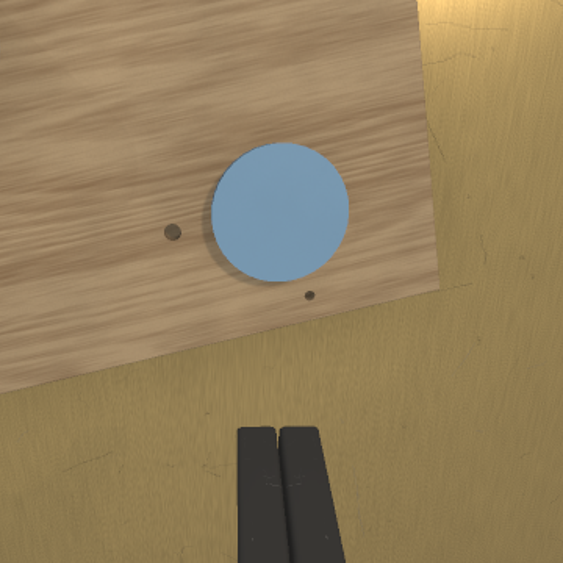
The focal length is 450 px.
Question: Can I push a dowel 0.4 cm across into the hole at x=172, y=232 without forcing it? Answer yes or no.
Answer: yes

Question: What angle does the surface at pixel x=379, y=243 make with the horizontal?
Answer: 0 degrees

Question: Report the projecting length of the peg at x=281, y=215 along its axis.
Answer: 0.6 cm

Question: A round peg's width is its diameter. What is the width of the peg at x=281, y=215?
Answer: 5.2 cm

